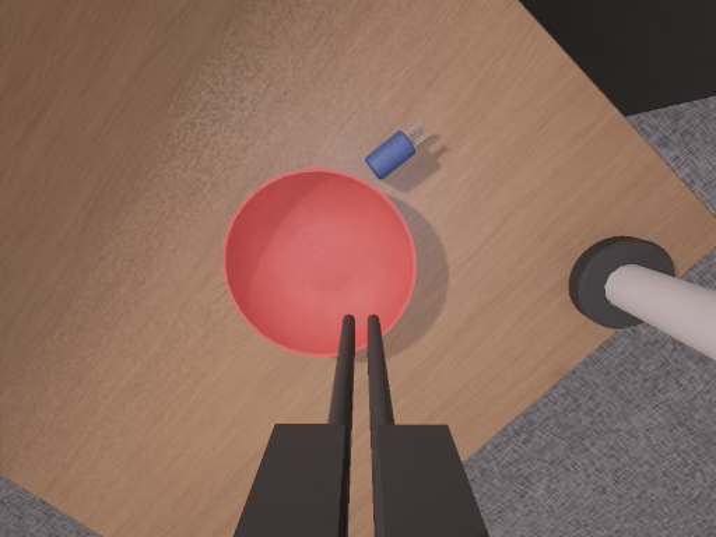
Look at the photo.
Query: How much more remote from the camera is the bowl at (318, 259) than the plug at (393, 153), in mm?
Result: Approximately 60 mm.
Query: Which is farther from the spot the photo was taken from, the spot at pixel (579, 407) or the spot at pixel (311, 3)?
Result: The spot at pixel (579, 407).
Query: what's the real distance the plug at (393, 153) to the spot at pixel (579, 407)
Use mm.
Result: Approximately 1203 mm.
Query: Let me know the depth of the spot at pixel (326, 179). Use mm.
Result: Approximately 306 mm.
Query: What's the camera depth reading for the spot at pixel (332, 325), in mm?
Result: Approximately 354 mm.
Query: The spot at pixel (192, 55): more than 220 mm from the lens or not? True or false?
Result: True.
Query: Give me the direct distance from the spot at pixel (326, 179) to the bowl at (318, 259). Use mm.
Result: Approximately 83 mm.
